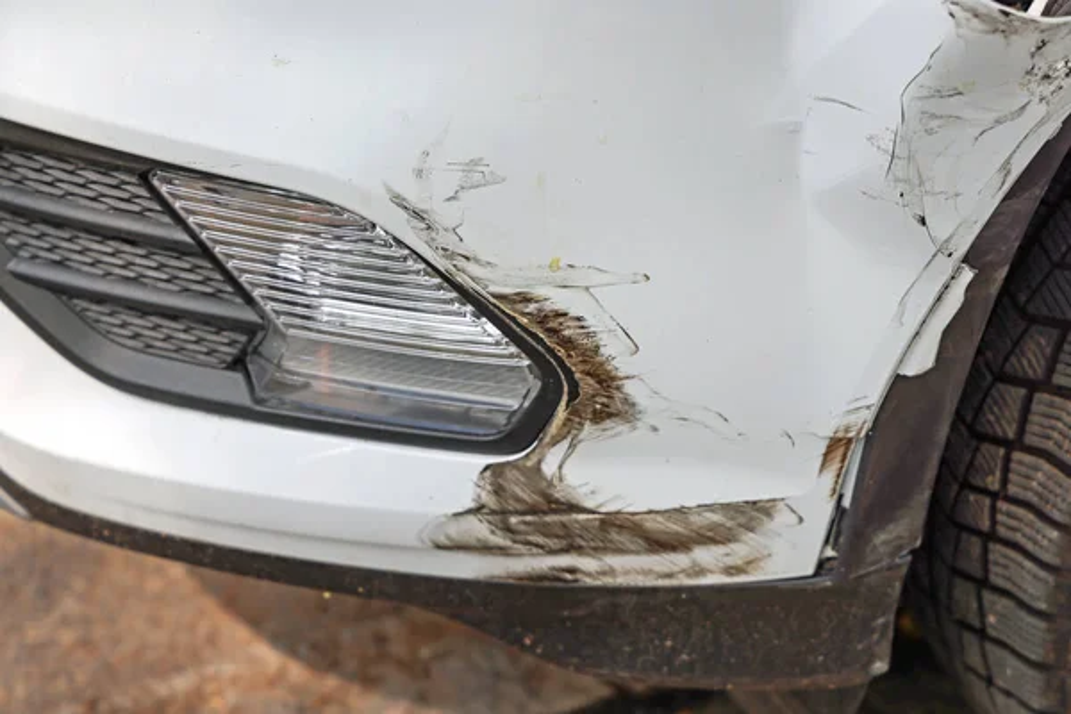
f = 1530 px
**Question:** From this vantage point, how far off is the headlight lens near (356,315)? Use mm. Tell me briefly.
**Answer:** Along the camera's viewing axis, the headlight lens near (356,315) is 945 millimeters out.

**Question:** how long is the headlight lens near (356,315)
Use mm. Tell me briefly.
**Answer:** Taking its longest dimension, the headlight lens near (356,315) measures about 270 millimeters.

